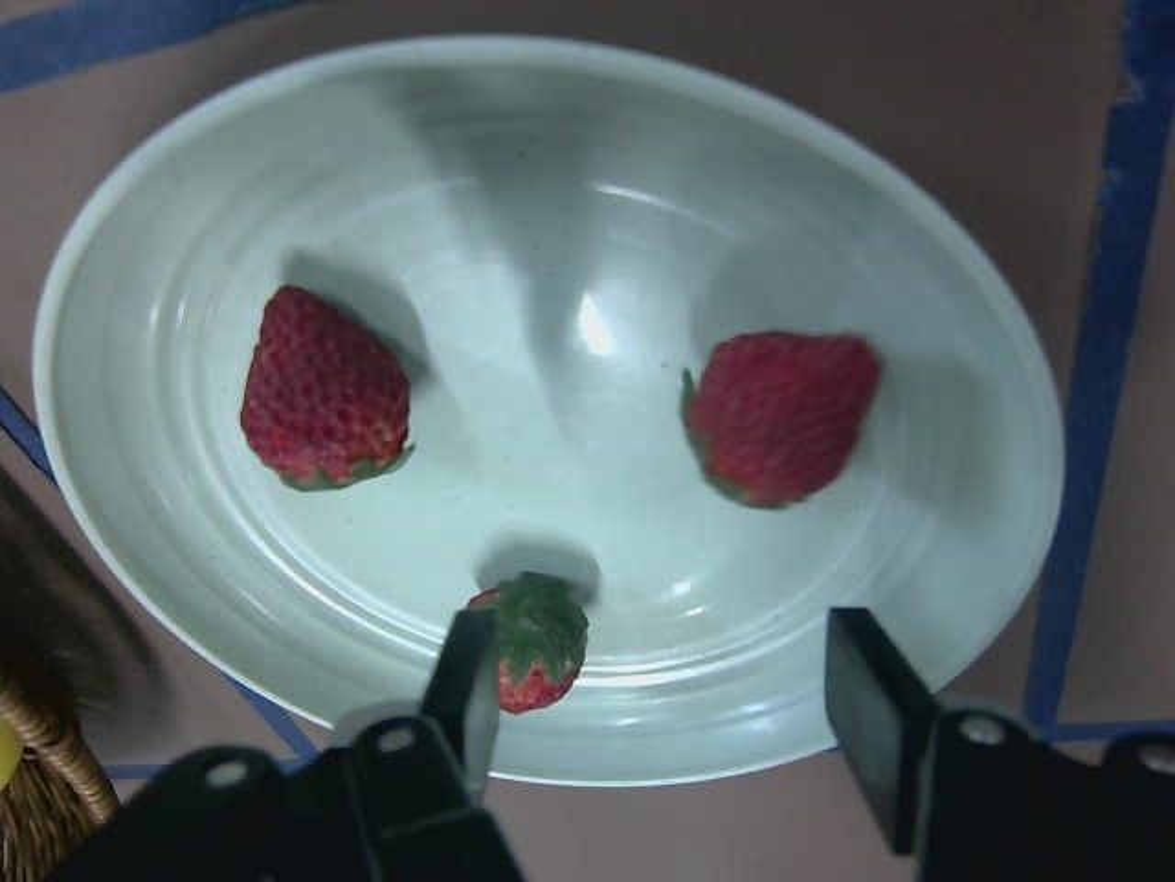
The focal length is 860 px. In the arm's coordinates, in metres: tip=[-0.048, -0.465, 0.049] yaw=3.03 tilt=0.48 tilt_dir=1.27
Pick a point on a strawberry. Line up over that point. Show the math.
Strawberry: pixel (324, 412)
Where the gripper would land: (672, 500)
Error right in the picture ≈ -0.062 m
Error up in the picture ≈ 0.039 m
Picture right, in the arm's axes = (cos(yaw), sin(yaw)) = (cos(3.03), sin(3.03)) = (-0.994, 0.111)
Picture up, in the arm's axes = (-sin(yaw), cos(yaw)) = (-0.111, -0.994)
Move = error right * picture right + error up * picture up = -0.062 * (-0.994, 0.111) + 0.039 * (-0.111, -0.994) = (0.057, -0.046) m
New position = tip + move = (-0.048, -0.465) + (0.057, -0.046) = (0.009, -0.511) m
Distance to move = sqrt(0.057^2 + (-0.046)^2) = 0.073 m
Lined up to begin with (within 0.02 m)? 0.073 >= 0.02, so no
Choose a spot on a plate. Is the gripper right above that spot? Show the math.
Plate: pixel (553, 219)
Where the gripper would land: (672, 500)
Error right in the picture ≈ -0.022 m
Error up in the picture ≈ 0.069 m
Picture right, in the arm's axes = (cos(yaw), sin(yaw)) = (cos(3.03), sin(3.03)) = (-0.994, 0.111)
Picture up, in the arm's axes = (-sin(yaw), cos(yaw)) = (-0.111, -0.994)
Move = error right * picture right + error up * picture up = -0.022 * (-0.994, 0.111) + 0.069 * (-0.111, -0.994) = (0.014, -0.071) m
New position = tip + move = (-0.048, -0.465) + (0.014, -0.071) = (-0.034, -0.536) m
Distance to move = sqrt(0.014^2 + (-0.071)^2) = 0.072 m
Lined up (within 0.02 m)? 0.072 >= 0.02, so no
